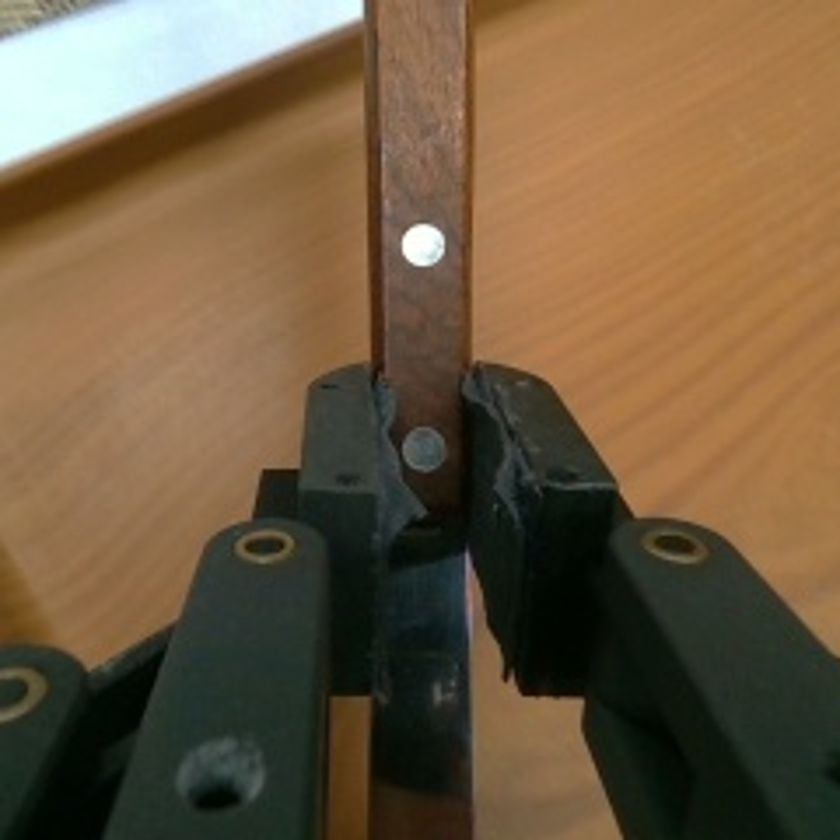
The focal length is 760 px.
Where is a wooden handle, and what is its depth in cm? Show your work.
Location: (435, 271)
Edge pixels: (372, 257), (467, 257)
Apparent size = 467 - 372 = 95 px
Actual size ≈ 1.2 cm
Distance = focal length · actual size / apparent size = 760 · 1.2 / 95 = 9.6 cm
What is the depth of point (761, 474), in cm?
15.5
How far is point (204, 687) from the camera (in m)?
0.06
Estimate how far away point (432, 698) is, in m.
0.09
